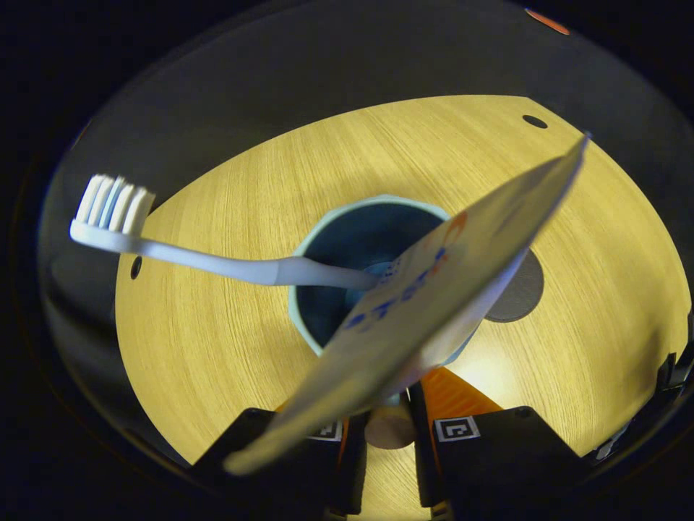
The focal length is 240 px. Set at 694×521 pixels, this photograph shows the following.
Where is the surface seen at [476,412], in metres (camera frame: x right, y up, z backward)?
(0.045, -0.065, -0.058)

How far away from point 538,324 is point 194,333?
496mm

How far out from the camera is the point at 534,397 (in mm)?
161

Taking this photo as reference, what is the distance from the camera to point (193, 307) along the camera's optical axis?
32.3 cm

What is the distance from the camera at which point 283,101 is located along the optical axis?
11.72 inches

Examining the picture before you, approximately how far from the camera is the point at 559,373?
160 mm

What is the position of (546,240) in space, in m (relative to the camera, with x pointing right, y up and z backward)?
(0.262, 0.033, -0.223)

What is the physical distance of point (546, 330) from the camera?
7.39 inches

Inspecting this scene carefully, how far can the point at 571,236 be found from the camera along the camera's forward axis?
21.3 centimetres

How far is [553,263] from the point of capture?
0.693ft

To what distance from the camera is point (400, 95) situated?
0.343 metres

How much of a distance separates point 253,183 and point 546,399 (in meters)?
0.594

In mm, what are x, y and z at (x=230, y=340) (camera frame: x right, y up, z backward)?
(-170, -124, -283)

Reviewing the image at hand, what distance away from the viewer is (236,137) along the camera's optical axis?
1.148 feet
